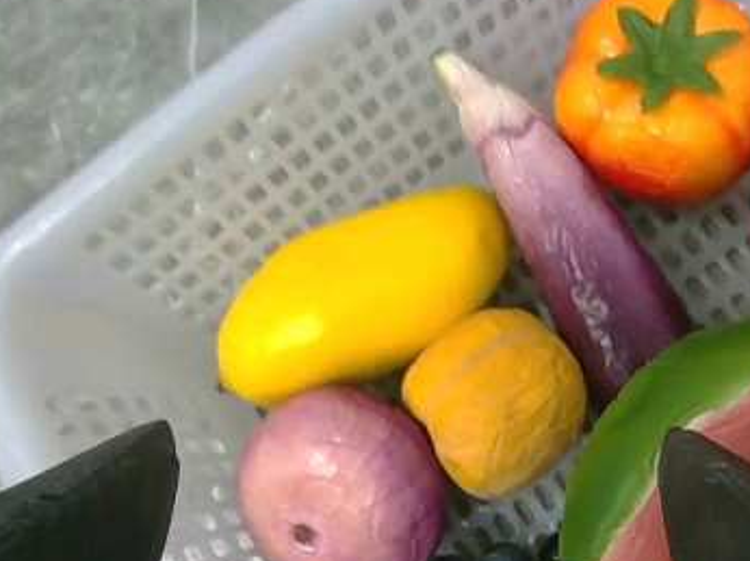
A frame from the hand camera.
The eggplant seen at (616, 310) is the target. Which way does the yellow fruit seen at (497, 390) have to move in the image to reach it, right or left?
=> Right
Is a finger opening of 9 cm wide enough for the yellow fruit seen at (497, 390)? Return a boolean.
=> True
